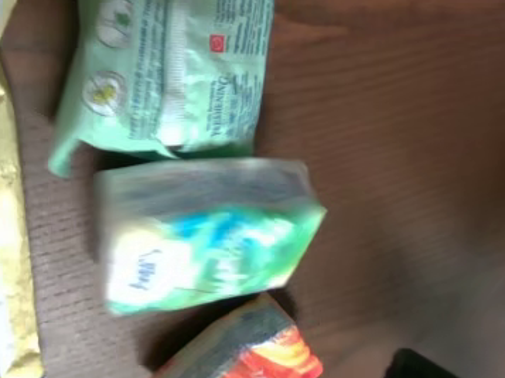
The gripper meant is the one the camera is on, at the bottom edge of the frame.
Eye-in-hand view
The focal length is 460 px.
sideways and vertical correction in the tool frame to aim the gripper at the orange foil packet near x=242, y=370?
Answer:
1.0 in to the right; 2.9 in down
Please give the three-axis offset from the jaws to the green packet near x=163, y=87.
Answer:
0.2 in to the left; 1.8 in up; 2.5 in forward
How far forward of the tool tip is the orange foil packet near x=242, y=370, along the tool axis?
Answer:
approximately 3.0 in
